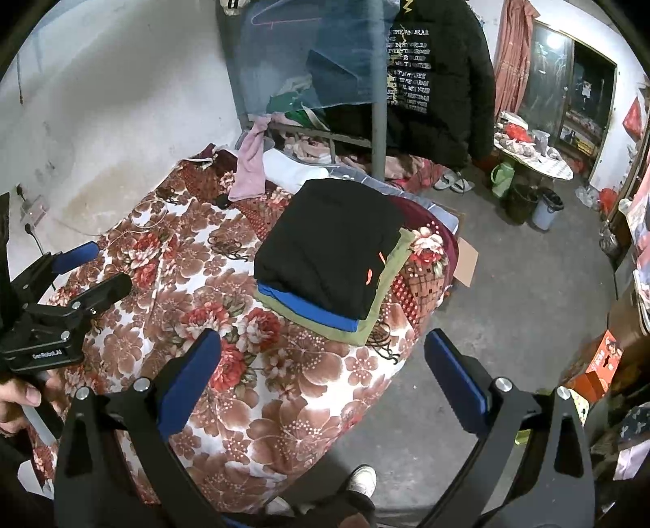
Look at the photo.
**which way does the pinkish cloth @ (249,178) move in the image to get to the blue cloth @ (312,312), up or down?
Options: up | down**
down

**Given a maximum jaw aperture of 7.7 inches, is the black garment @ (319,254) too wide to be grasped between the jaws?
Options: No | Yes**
Yes

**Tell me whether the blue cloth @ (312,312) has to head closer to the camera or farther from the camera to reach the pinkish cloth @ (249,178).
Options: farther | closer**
farther

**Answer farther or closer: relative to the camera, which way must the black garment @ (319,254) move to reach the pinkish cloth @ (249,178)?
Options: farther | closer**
farther

